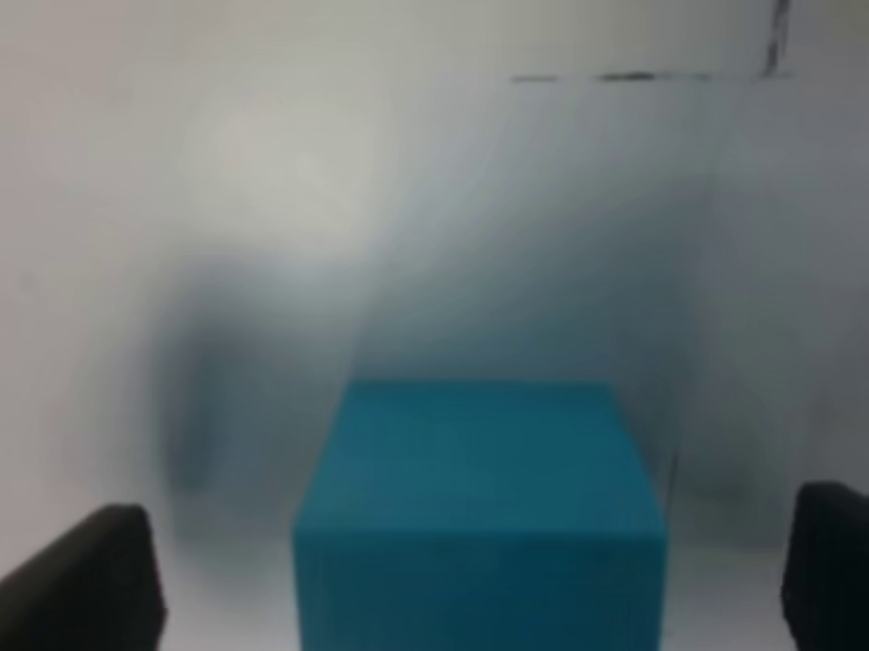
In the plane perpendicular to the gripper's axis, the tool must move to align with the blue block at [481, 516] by 0.2 cm to the right and 1.9 cm up.
